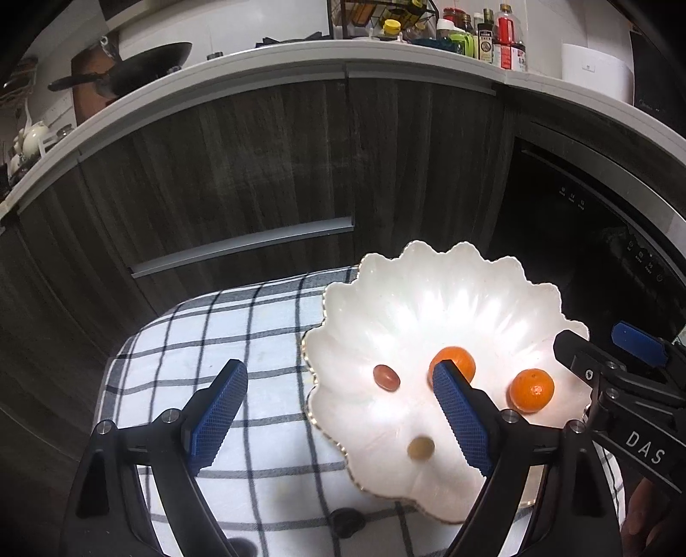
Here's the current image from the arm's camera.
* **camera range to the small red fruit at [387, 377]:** 23.4 cm.
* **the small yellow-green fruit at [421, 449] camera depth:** 19.1 cm.
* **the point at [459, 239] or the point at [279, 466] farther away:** The point at [459, 239].
